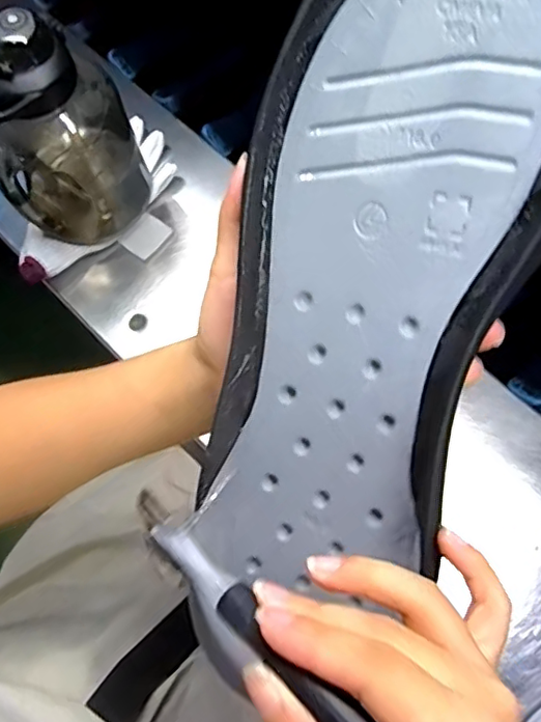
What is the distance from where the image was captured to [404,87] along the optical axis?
0.226 m

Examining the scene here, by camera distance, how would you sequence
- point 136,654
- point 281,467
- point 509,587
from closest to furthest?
point 281,467 < point 136,654 < point 509,587

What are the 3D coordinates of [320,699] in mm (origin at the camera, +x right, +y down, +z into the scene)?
(16, 105, 193)

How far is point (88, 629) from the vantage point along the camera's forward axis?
0.410 metres

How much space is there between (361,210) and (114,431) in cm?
17.1

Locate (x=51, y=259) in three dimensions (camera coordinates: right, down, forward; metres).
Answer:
(-0.220, -0.104, 0.599)

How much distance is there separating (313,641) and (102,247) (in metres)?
0.507

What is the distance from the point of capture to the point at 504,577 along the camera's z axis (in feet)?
1.674

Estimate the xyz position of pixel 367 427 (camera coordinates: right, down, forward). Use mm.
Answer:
(42, 28, 256)

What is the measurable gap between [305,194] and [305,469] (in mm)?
122

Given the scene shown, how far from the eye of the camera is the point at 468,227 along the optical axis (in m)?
0.230

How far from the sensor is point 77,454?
0.322 meters

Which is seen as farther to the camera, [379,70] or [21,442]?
[21,442]

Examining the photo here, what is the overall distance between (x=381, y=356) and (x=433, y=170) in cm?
7.9

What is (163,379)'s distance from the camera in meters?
0.309

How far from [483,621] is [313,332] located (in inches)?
5.11

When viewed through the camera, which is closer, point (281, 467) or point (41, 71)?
point (281, 467)

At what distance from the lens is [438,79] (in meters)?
0.221

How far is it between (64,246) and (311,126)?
0.433 m

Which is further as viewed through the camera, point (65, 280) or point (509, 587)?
point (65, 280)

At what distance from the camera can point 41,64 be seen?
17.68 inches

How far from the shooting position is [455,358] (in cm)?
23.1

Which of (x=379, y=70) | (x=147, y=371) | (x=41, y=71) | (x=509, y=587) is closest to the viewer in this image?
(x=379, y=70)
